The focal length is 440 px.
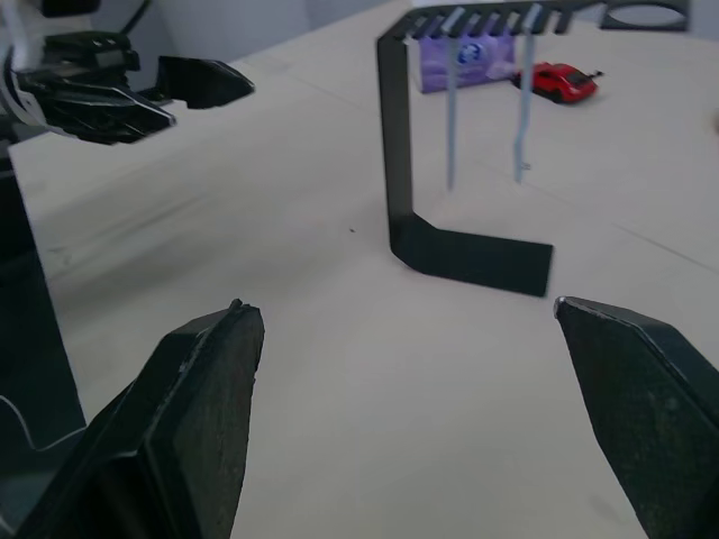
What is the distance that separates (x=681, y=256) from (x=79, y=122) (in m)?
0.403

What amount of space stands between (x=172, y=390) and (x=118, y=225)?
445 millimetres

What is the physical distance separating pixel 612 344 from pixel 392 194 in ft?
0.828

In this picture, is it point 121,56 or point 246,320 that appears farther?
point 121,56

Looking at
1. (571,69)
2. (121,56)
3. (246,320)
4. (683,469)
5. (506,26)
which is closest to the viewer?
(683,469)

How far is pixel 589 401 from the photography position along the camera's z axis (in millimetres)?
87

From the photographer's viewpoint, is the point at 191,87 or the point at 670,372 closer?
the point at 670,372

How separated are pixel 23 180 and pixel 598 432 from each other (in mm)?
676

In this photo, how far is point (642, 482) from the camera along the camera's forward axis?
7.0 cm

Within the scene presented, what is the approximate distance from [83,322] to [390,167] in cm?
27.1

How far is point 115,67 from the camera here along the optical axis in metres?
0.297

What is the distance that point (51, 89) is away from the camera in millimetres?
262

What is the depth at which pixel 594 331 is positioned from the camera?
8.4 cm

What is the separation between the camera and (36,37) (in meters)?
0.278

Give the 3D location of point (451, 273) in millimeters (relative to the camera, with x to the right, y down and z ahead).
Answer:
(68, 6, 330)

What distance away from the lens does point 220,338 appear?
7.5 cm

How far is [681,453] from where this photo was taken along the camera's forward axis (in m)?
0.062

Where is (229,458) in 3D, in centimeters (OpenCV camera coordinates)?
(-2.2, 3.2, 7.4)

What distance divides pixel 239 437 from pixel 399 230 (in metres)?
0.276

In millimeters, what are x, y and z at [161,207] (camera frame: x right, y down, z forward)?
(-204, -60, 456)

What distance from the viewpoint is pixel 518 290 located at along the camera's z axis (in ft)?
1.013

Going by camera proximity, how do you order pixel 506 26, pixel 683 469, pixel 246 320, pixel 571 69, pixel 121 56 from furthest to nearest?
pixel 571 69 > pixel 121 56 > pixel 506 26 > pixel 246 320 > pixel 683 469
